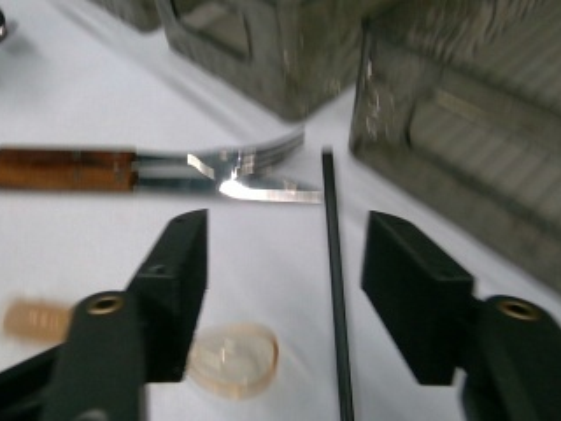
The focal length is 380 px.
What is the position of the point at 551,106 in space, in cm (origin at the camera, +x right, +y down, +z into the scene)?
(8.4, -3.2, 12.5)

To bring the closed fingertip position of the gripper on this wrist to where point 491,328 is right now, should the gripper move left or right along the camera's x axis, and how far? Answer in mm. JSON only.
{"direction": "right", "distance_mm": 35}

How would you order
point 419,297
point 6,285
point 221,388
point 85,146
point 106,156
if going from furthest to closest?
point 85,146 > point 106,156 > point 6,285 > point 221,388 > point 419,297

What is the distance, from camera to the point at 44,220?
209 mm

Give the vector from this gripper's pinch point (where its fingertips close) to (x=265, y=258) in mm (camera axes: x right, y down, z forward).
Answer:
(-7, 15, 74)

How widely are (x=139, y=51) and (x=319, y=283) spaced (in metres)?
0.249

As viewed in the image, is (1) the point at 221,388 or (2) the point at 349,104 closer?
(1) the point at 221,388

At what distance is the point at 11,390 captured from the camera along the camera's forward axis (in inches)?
2.24

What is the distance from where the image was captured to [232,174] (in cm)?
21.5

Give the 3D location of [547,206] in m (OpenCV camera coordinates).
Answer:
(0.128, -0.002, 0.194)

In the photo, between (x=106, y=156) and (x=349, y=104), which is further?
(x=349, y=104)

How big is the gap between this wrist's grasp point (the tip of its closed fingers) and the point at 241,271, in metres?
0.076

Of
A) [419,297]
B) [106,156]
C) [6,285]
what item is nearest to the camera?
[419,297]

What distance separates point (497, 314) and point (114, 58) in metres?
0.325

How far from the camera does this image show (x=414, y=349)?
0.081m

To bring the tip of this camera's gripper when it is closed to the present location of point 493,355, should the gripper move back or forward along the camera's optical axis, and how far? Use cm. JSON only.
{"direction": "back", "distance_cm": 5.2}

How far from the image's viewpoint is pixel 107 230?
7.95 inches

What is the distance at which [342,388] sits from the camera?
15.0 cm

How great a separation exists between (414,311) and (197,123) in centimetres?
20.2

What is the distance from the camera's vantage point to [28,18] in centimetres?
36.0

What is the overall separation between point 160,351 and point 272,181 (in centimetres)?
14.6

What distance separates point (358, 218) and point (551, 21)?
0.219 m

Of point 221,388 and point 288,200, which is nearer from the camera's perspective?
point 221,388

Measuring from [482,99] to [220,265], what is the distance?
0.129 meters

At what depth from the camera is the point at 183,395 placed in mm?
153

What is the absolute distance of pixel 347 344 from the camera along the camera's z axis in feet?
0.527

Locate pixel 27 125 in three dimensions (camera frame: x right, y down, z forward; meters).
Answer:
(-0.185, -0.062, 0.262)
